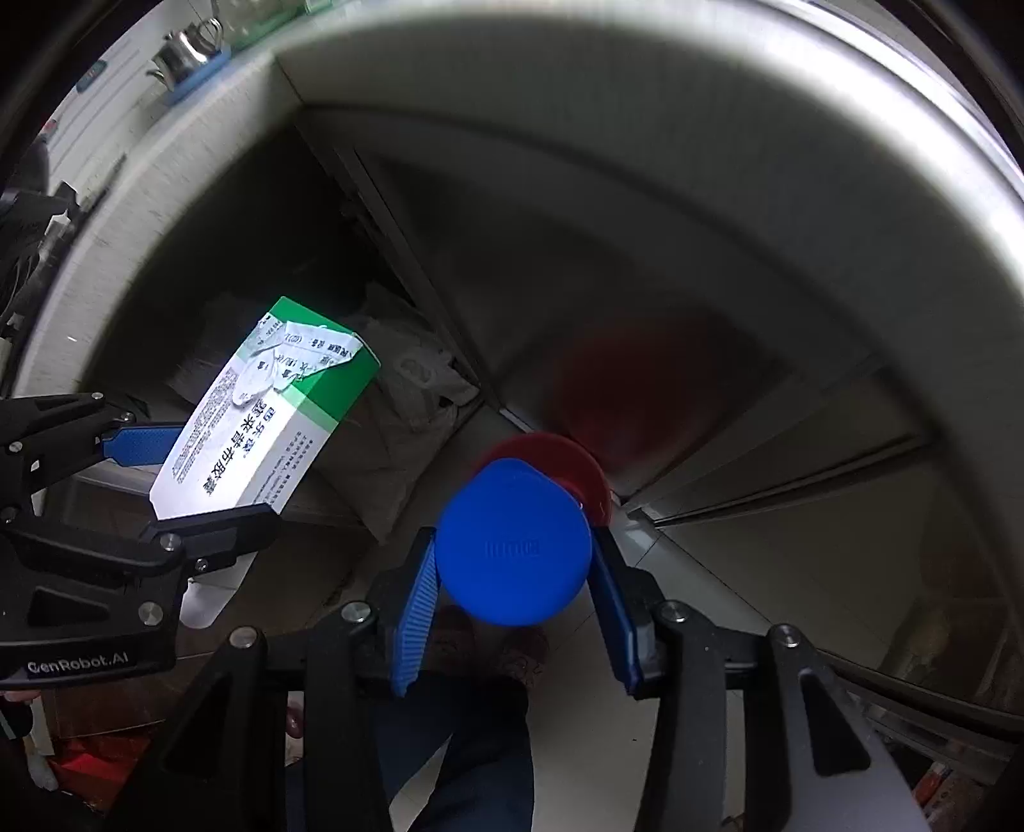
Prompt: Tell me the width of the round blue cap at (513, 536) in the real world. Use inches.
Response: Around 1.6 in, I'd say.

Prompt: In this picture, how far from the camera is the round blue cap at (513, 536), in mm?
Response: Close to 98 mm.

